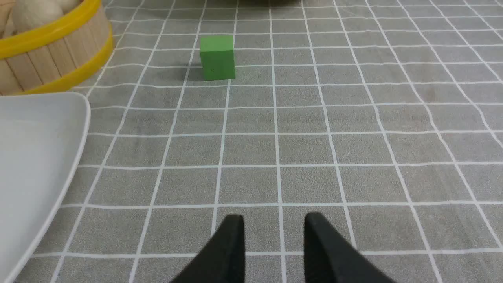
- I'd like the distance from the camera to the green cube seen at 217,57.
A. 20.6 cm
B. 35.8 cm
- B
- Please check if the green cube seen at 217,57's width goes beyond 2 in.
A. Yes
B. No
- B
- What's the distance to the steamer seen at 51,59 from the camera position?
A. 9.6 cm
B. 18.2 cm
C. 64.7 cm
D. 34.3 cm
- D
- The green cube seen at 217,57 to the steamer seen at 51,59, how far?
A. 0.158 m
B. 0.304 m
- A
